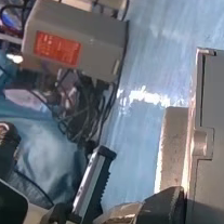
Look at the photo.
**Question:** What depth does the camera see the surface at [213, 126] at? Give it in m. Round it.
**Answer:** approx. 0.10 m

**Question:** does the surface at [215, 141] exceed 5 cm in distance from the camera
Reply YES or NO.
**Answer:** YES

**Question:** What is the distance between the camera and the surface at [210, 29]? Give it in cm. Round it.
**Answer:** approx. 29 cm

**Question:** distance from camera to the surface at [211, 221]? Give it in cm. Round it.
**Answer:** approx. 9 cm

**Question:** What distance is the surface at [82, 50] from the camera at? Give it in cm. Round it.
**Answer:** approx. 76 cm

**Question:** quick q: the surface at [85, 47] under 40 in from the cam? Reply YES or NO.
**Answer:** YES

